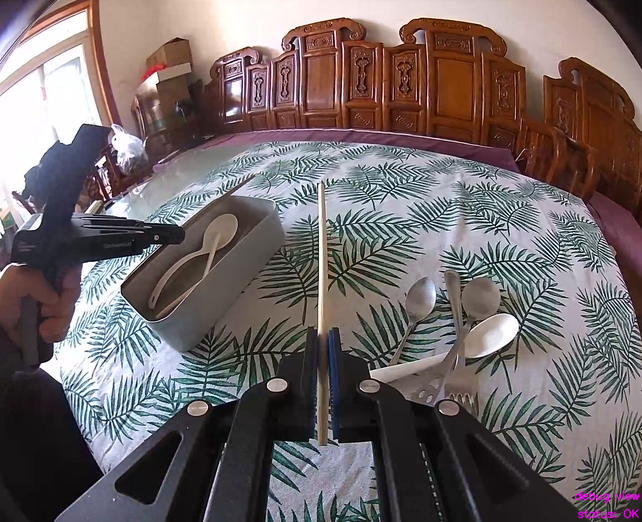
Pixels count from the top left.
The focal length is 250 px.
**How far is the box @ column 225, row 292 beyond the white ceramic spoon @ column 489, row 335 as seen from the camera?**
6.8 cm

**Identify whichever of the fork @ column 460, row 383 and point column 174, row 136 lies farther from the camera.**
Point column 174, row 136

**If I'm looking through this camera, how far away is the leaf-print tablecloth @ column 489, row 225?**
30.6 cm

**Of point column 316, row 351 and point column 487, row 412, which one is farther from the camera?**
Point column 487, row 412

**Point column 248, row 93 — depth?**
137.5 cm

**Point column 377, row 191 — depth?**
40.3 cm

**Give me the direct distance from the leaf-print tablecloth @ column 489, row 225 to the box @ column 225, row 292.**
35.6 cm

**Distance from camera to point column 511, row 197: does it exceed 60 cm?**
No

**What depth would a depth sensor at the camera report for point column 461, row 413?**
5.9 cm

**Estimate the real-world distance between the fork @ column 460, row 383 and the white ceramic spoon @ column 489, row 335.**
5.0 cm

